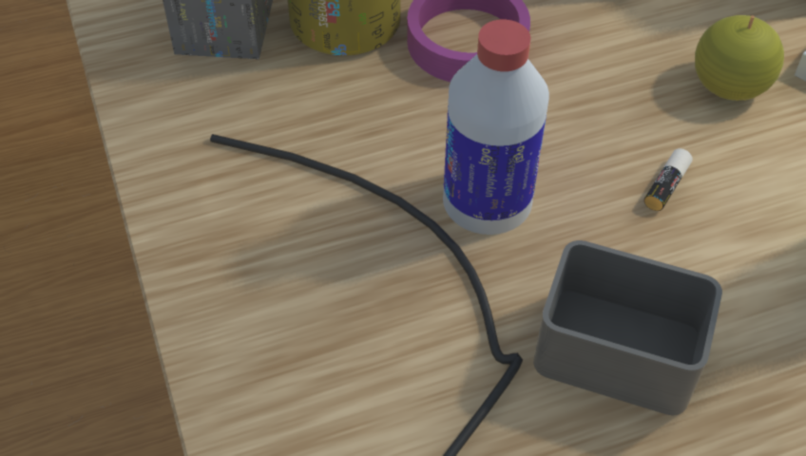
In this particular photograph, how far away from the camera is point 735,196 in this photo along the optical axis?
2.408ft

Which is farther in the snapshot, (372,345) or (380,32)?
(380,32)

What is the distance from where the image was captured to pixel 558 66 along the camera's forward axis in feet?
2.662

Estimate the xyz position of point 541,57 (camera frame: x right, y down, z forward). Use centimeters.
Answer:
(10.5, -13.0, 81.8)

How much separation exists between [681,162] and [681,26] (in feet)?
0.518

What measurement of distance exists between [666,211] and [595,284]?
0.310ft

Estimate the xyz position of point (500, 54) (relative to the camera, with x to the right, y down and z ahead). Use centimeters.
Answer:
(5.5, -9.8, 60.7)

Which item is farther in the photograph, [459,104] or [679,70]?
[679,70]

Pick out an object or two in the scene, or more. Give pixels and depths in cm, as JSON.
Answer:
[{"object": "bottle", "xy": [494, 132], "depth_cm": 63.5}]

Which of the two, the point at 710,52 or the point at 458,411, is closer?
the point at 458,411

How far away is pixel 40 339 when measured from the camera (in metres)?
1.407

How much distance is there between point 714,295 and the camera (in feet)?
2.055

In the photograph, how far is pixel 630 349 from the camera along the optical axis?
59.7cm

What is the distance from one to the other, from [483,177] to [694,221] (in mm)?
157

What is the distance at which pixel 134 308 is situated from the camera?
143.8 cm

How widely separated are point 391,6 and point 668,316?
1.012 ft

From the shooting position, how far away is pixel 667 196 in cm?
71.9

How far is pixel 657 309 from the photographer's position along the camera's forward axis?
66.5cm
